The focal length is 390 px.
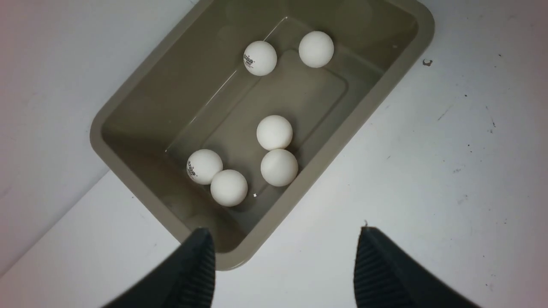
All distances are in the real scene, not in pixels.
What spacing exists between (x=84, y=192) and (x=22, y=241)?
8.6 cm

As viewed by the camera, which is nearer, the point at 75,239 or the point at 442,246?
the point at 442,246

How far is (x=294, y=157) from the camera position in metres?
0.42

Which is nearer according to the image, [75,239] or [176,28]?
[176,28]

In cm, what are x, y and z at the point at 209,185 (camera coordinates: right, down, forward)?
(-7.8, 3.2, 46.0)

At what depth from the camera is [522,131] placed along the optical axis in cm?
40.4

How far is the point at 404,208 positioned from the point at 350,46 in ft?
0.68

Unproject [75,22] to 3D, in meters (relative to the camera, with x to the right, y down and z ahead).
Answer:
(-0.169, -0.116, 0.329)

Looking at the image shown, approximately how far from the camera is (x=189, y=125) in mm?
487

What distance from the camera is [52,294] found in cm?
46.9

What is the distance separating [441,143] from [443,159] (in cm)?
1.9

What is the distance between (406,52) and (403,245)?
0.611ft

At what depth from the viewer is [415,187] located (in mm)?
405

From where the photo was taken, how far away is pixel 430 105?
1.426 ft

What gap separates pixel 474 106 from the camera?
425 millimetres

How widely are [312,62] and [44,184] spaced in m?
0.33

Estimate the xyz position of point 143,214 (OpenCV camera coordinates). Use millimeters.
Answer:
(-162, 70, 477)

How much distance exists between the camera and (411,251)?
0.38 metres

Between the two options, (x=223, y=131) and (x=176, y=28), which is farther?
(x=223, y=131)

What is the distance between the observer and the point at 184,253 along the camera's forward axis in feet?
0.32

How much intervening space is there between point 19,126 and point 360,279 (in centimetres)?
36.0
